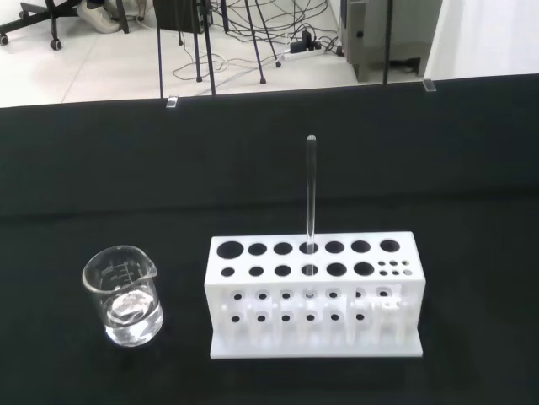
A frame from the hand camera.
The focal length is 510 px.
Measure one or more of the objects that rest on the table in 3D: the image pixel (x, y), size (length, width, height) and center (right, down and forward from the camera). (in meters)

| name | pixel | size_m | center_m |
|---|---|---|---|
| white test tube rack | [359, 294] | [0.224, 0.097, 0.089] | [0.048, 0.103, 0.571] |
| glass beaker | [119, 279] | [0.072, 0.068, 0.095] | [-0.160, 0.107, 0.581] |

